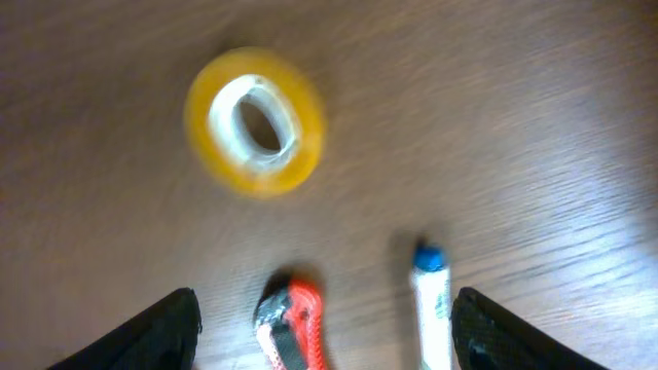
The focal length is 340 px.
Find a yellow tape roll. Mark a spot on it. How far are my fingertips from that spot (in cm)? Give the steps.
Where the fingertips would meet: pixel (326, 303), depth ≈ 9.5 cm
Yellow tape roll: pixel (248, 76), depth ≈ 12.7 cm
Forward = object depth − fingertip depth = 12.7 − 9.5 = 3.2 cm
Right of the fingertips ≈ -3.0 cm
Down from the fingertips ≈ -7.5 cm
Total distance = √(forward² + right² + down²) = √(3.2² + (-3.0)² + (-7.5)²) = 8.7 cm
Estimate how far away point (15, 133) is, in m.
0.163
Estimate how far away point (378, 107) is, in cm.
14.5
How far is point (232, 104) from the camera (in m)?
0.135
